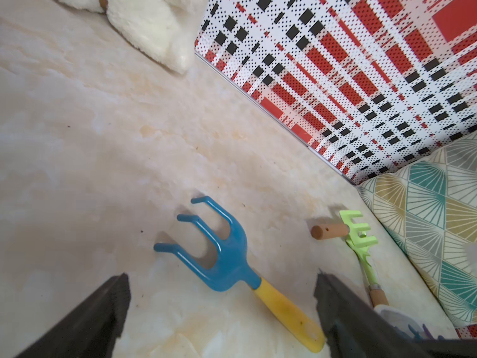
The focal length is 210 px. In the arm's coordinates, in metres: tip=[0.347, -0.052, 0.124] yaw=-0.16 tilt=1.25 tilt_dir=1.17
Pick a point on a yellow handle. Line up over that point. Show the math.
Yellow handle: at (308, 332)
Where the gripper would land: (134, 317)
Error right in the image ≈ 0.182 m
Error up in the image ≈ -0.003 m
Image right, in the arm's axes = (cos(yaw), sin(yaw)) = (cos(-0.16), sin(-0.16)) = (0.987, -0.159)
Image up, in the arm's axes = (-sin(yaw), cos(yaw)) = (0.159, 0.987)
Move = error right × image right + error up × image up = 0.182 × (0.987, -0.159) + (-0.003) × (0.159, 0.987) = (0.179, -0.032) m
Goal = tip + move = (0.347, -0.052) + (0.179, -0.032) = (0.526, -0.084) m
Distance to move = √(0.179² + (-0.032)²) = 0.182 m
Lined up before the move (within 0.02 m)? 0.182 ≥ 0.02, so no
